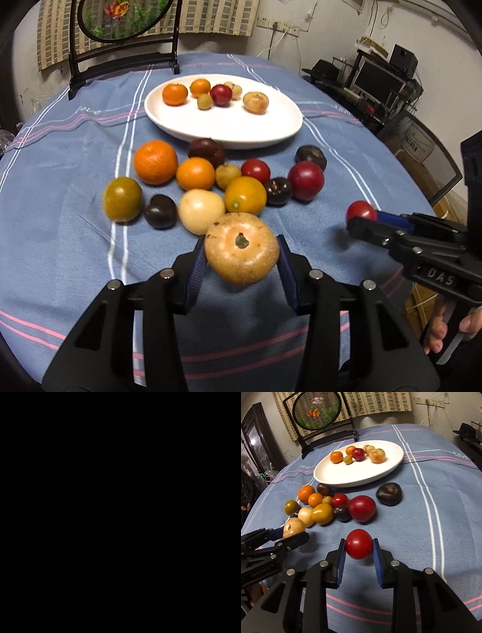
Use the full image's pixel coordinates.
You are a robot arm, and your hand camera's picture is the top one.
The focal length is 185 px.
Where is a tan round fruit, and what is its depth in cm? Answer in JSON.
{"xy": [241, 251], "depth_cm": 9.8}
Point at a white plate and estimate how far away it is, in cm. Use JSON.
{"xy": [229, 129], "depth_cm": 25.6}
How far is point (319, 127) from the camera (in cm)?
31.7
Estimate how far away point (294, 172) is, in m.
0.18
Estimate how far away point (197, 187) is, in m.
0.17
